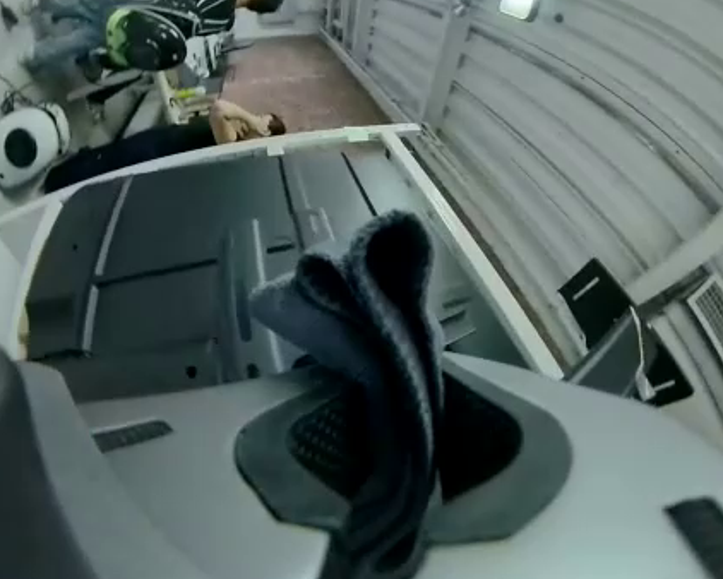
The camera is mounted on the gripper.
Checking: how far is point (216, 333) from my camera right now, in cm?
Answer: It's 30.9 centimeters away.
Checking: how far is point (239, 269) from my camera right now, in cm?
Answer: It's 26.1 centimeters away.
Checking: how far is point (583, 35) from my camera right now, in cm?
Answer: It's 59.8 centimeters away.
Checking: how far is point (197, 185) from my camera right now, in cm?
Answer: It's 43.3 centimeters away.
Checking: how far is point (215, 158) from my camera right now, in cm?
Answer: It's 73.1 centimeters away.
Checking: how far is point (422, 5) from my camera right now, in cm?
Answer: It's 150.8 centimeters away.
